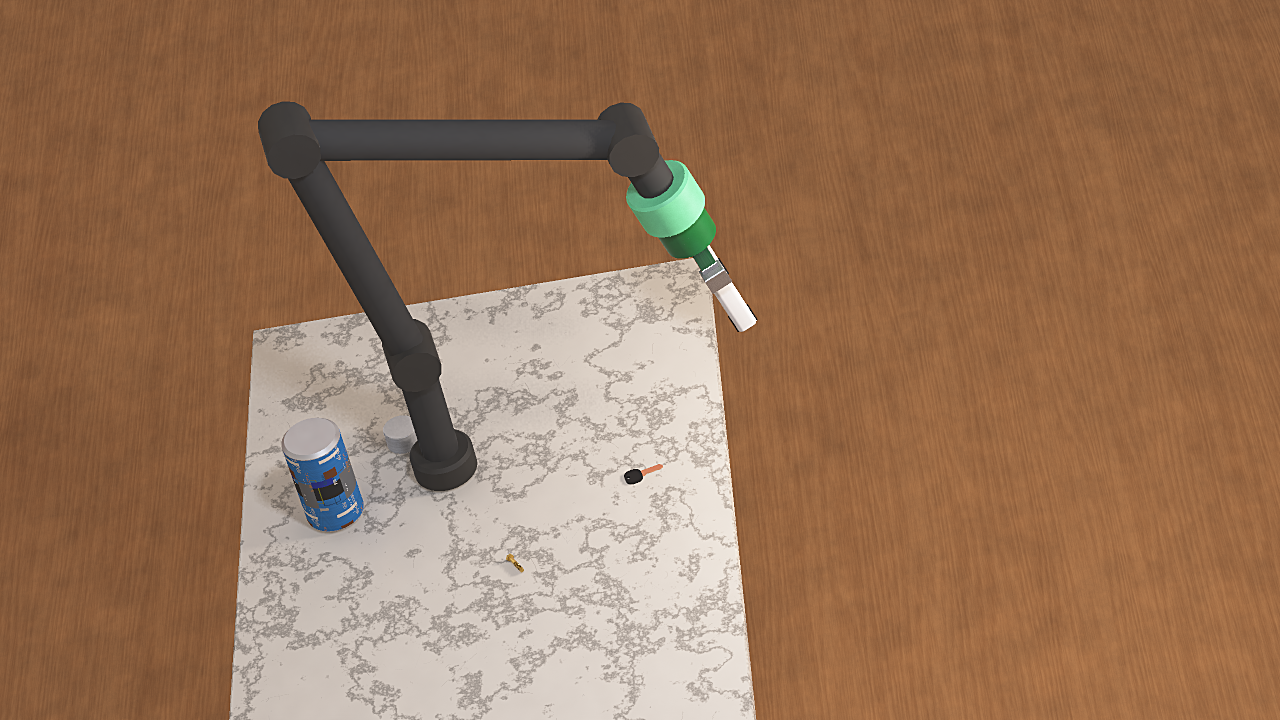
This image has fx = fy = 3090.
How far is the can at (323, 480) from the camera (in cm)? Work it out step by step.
Actual size: about 13.3 cm
Endpoints: (304, 420), (340, 529)
Size in the image = sqrt((340 - 304)^2 + (529 - 420)^2) = 115 px
Distance from the camera = focal length * actual size / size in the image = 3090 * 13.3 / 115 = 357.4 cm
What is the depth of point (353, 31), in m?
5.457
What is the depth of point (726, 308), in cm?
337.7
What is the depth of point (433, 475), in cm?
345.0
